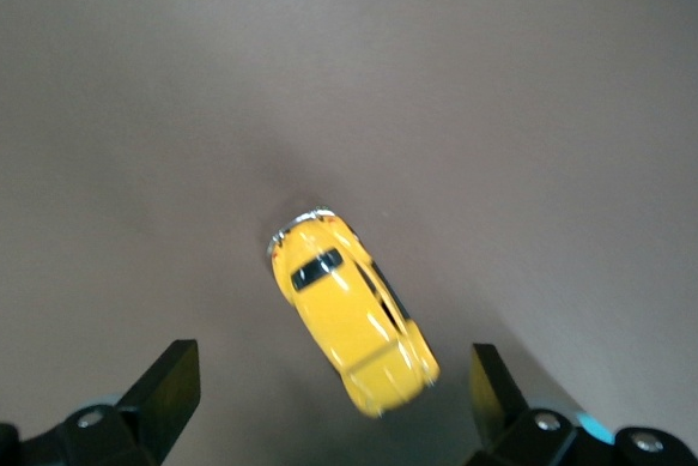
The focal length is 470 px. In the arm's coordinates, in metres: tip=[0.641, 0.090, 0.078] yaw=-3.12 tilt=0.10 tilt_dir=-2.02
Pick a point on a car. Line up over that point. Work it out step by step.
Car: pixel (349, 316)
Where the gripper would land: (340, 309)
Gap right in the picture ≈ 0.004 m
Gap up in the picture ≈ -0.003 m
Picture right, in the arm's axes = (cos(yaw), sin(yaw)) = (cos(-3.12), sin(-3.12)) = (-1.000, -0.022)
Picture up, in the arm's axes = (-sin(yaw), cos(yaw)) = (0.022, -1.000)
Move = gap right * picture right + gap up * picture up = 0.004 * (-1.000, -0.022) + (-0.003) * (0.022, -1.000) = (-0.004, 0.003) m
Target = tip + move = (0.641, 0.090) + (-0.004, 0.003) = (0.637, 0.093) m
Length of the move = sqrt((-0.004)^2 + 0.003^2) = 0.005 m
Already lined up (within 0.02 m)? 0.005 < 0.02, so yes
